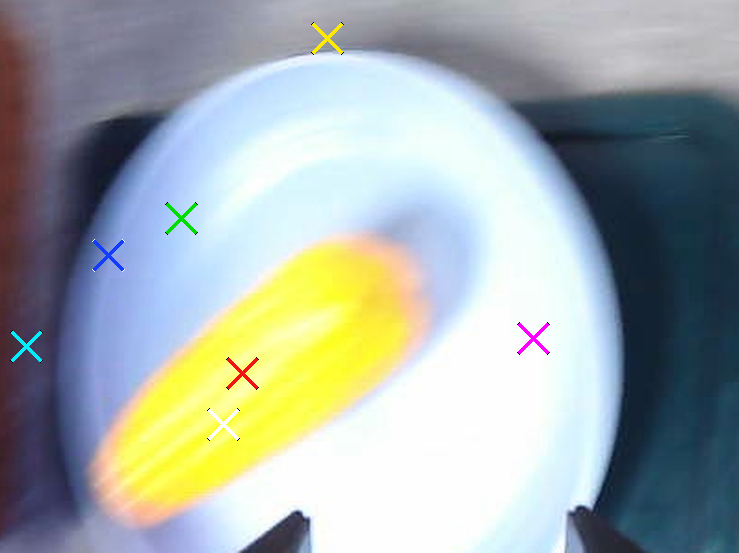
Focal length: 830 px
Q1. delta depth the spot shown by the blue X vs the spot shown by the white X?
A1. 0.057 meters

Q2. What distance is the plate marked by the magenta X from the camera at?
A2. 0.240 meters

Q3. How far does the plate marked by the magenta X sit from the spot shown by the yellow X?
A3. 0.133 meters

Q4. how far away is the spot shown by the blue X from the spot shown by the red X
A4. 0.094 meters

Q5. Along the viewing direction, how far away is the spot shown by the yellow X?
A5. 0.301 meters

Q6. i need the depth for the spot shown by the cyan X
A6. 0.380 meters

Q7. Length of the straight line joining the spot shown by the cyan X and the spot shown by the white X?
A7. 0.164 meters

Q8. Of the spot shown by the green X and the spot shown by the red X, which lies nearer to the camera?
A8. The spot shown by the red X

